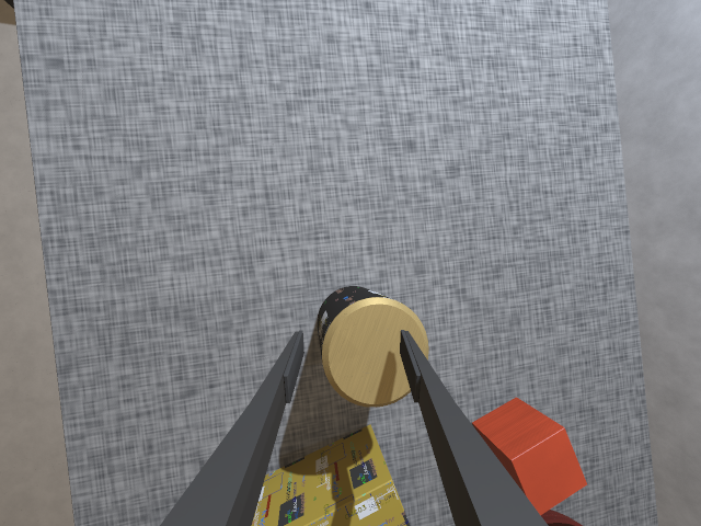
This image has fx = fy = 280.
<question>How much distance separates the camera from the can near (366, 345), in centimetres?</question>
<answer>18.1</answer>
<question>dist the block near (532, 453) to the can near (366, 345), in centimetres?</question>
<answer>21.1</answer>
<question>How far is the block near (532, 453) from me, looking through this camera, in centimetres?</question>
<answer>25.3</answer>
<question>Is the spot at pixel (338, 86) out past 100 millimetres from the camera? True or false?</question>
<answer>true</answer>
